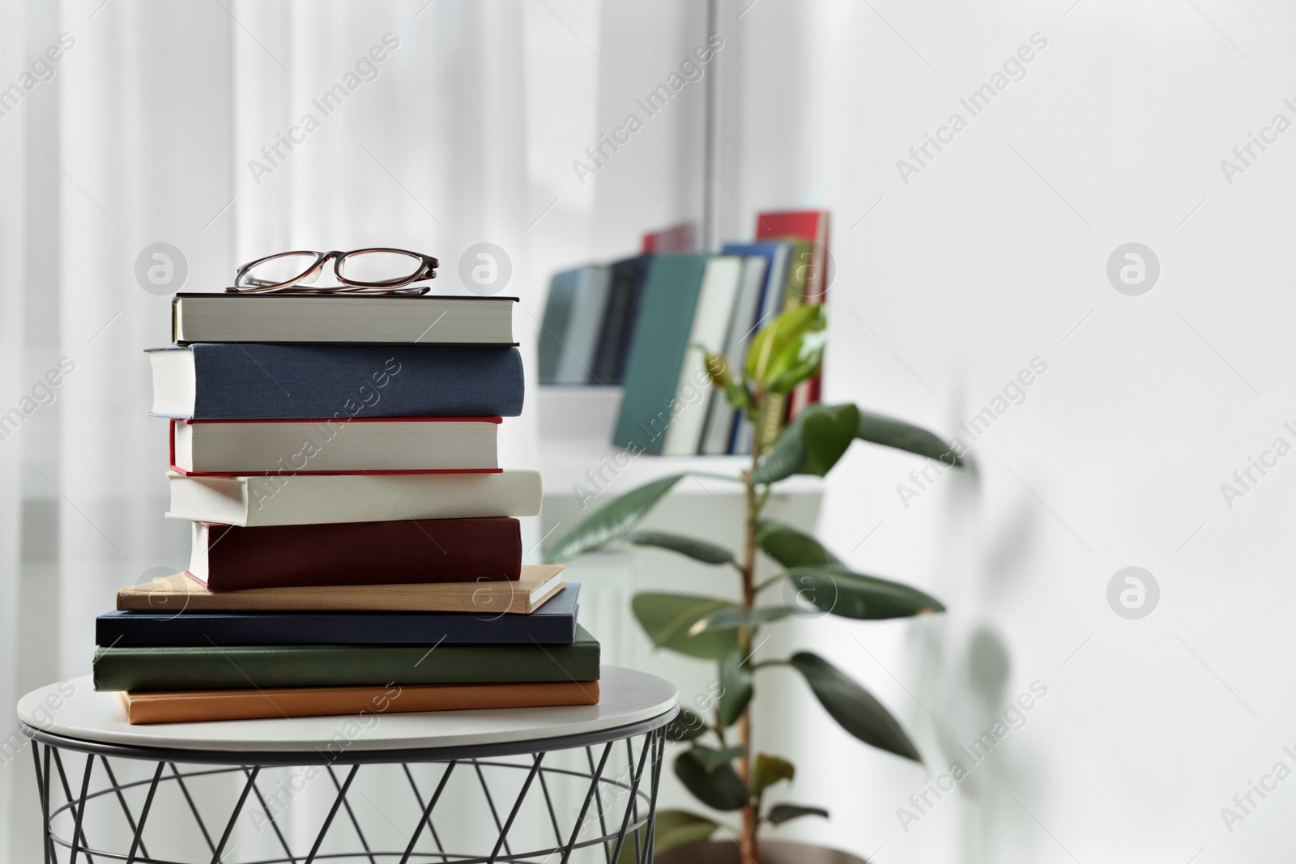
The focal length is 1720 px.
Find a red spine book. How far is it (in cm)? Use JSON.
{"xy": [358, 552], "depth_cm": 105.6}
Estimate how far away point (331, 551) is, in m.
1.054
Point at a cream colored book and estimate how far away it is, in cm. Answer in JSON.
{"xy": [350, 596], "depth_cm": 103.8}
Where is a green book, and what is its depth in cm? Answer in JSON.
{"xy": [343, 665], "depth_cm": 102.7}
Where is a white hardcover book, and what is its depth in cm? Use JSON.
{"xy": [351, 496], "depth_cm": 104.9}
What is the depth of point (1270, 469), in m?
1.116
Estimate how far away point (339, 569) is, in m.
1.055
